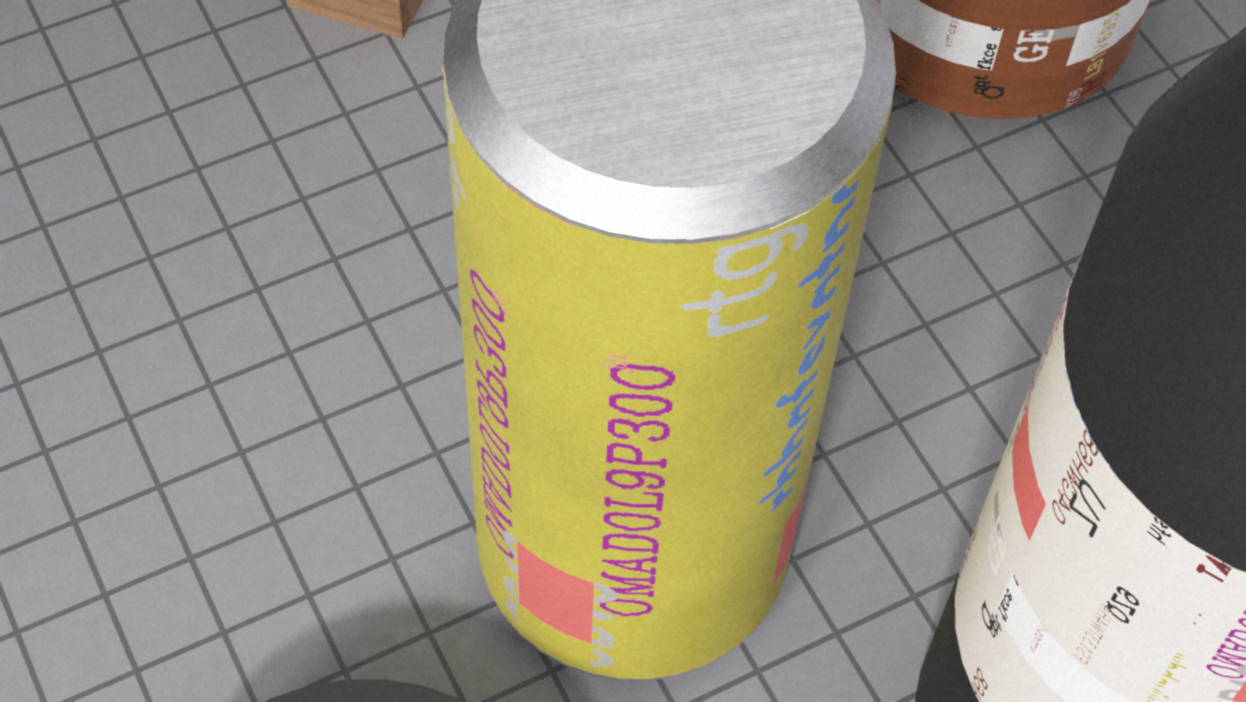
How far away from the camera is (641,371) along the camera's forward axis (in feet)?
0.82

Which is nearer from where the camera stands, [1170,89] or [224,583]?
[1170,89]

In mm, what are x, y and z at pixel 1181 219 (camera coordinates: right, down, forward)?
(56, -13, 206)

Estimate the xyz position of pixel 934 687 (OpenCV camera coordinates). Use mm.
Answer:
(48, 52, 318)

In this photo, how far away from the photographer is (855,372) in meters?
0.37

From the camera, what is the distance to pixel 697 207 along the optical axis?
0.23m

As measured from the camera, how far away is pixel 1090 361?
0.23 m

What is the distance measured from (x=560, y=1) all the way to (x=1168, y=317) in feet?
0.26

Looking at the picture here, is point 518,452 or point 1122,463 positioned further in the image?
point 518,452

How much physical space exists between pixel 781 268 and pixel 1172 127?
1.88 inches

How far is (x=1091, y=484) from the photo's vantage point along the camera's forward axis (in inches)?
9.25

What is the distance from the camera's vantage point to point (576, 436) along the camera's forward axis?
10.53 inches

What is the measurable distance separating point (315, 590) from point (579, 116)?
0.14m

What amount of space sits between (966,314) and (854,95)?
0.15 m

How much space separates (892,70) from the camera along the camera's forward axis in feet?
0.78

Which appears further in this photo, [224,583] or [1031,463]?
[224,583]

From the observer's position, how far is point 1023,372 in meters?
0.37
